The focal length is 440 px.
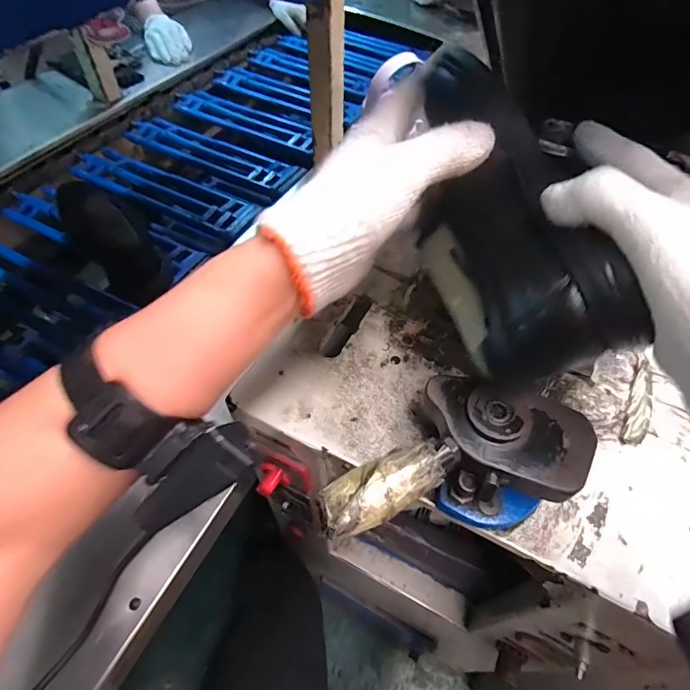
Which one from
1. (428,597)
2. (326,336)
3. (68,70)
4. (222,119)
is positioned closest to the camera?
(326,336)

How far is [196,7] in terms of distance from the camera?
1.343 meters

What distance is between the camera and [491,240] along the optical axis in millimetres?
268

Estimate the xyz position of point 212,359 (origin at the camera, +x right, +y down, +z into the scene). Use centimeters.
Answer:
(-7.0, 0.8, 24.1)

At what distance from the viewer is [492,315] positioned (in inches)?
10.31

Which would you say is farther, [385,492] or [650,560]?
[650,560]

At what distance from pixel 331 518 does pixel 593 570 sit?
192mm

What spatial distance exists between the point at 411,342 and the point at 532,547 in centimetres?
19.0

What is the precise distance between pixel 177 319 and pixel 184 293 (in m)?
0.014

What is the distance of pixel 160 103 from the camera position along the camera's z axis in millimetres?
1009

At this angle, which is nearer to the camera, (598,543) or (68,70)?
(598,543)

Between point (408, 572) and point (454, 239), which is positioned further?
point (408, 572)

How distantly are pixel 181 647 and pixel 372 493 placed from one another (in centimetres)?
98.3

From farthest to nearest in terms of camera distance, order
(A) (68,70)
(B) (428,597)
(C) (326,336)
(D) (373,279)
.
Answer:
(A) (68,70), (B) (428,597), (D) (373,279), (C) (326,336)

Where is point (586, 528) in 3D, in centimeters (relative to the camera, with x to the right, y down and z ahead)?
(17.6, 13.3, 31.4)

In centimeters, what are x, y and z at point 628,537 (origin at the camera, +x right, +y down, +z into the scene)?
(20.5, 13.9, 31.1)

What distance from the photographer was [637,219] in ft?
0.636

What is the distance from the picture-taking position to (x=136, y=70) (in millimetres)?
1014

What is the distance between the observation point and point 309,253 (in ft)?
0.717

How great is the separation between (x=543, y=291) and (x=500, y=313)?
0.029 meters

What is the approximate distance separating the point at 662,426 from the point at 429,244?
25.5cm

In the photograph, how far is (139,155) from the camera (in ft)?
3.568

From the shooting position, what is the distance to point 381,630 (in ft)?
3.380
